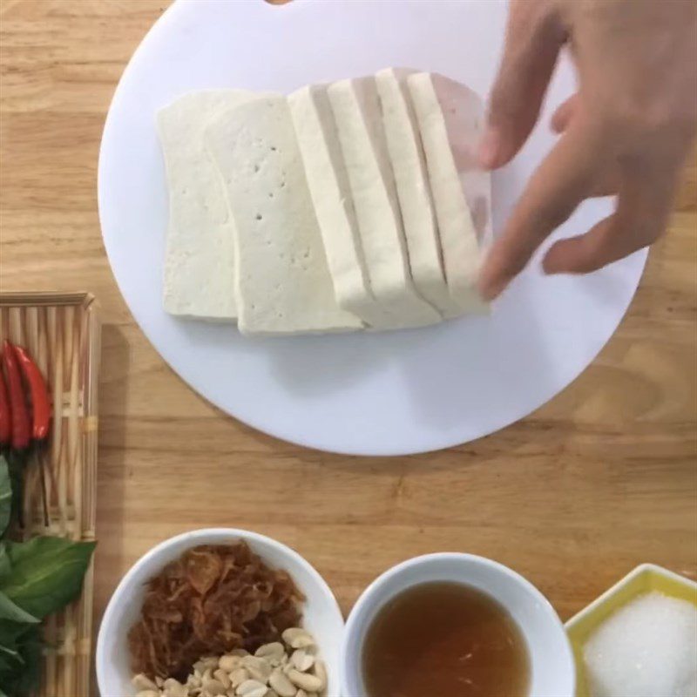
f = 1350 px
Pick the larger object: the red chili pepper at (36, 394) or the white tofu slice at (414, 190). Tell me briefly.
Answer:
The bigger one is the white tofu slice.
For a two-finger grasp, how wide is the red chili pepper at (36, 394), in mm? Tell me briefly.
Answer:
It's about 8mm across.
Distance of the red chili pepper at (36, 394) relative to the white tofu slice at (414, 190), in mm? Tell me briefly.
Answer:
I'd say 186mm.
